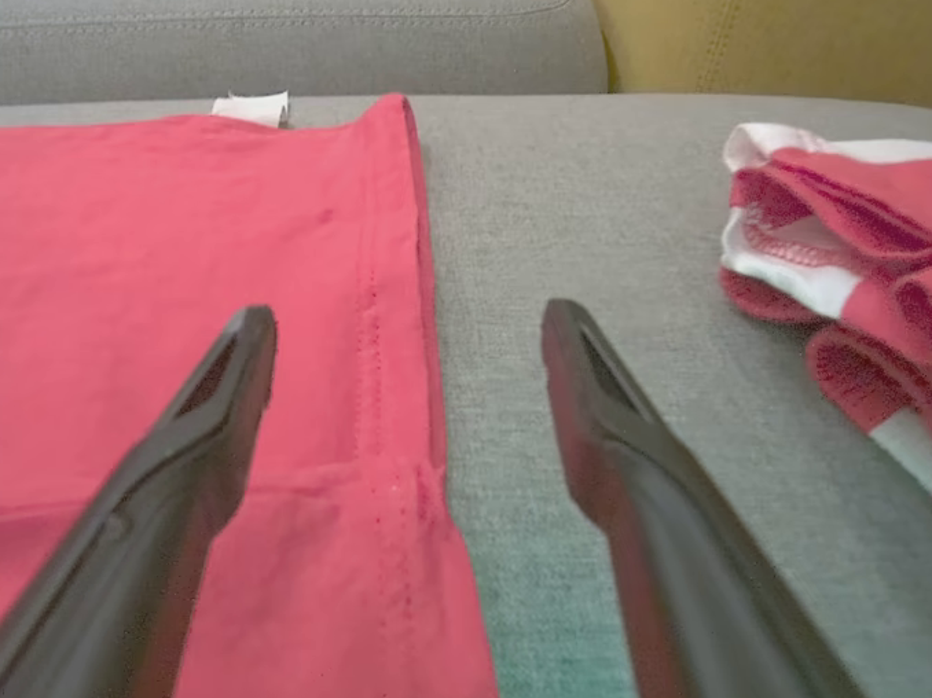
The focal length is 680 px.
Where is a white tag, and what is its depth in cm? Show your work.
Location: (242, 107)
Edge pixels: (212, 109), (287, 109)
Size in pixels = 287 − 212 = 75 px
True size ≈ 3.0 cm
Distance from the camera = focal length × true size / size in pixels = 680 × 3.0 / 75 = 27.2 cm
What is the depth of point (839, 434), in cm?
15.6
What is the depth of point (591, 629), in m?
0.122
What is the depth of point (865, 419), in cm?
15.5
